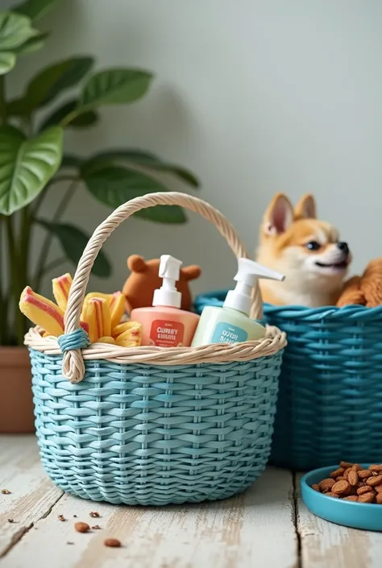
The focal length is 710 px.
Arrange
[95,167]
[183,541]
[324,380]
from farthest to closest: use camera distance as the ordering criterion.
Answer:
[95,167], [324,380], [183,541]

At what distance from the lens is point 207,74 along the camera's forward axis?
1534 millimetres

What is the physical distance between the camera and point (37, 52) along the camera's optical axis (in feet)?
5.25

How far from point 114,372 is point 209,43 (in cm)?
91

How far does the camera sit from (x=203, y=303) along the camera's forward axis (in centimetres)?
118

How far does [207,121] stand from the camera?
1540 millimetres

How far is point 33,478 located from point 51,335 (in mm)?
265

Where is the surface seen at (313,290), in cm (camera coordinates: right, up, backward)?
(20, -1, -117)

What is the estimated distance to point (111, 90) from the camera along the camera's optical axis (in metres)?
1.42

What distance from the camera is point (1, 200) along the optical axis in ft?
3.65

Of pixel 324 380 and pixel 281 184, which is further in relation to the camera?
pixel 281 184

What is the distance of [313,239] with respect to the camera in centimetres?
116

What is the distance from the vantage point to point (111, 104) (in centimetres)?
140

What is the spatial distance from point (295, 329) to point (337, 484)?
0.85ft

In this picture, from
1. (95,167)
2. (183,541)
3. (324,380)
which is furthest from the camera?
(95,167)

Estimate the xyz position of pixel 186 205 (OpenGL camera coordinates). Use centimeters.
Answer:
(-1, 11, -101)

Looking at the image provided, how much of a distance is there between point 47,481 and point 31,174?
1.60ft

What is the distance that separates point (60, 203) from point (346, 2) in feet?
2.46

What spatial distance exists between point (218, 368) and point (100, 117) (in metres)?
0.86

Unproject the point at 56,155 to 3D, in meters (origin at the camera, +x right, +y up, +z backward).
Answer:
(-0.23, 0.21, -1.19)

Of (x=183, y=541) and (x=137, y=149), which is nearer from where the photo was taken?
(x=183, y=541)

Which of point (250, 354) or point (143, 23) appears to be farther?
point (143, 23)

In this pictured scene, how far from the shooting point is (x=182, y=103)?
60.9 inches
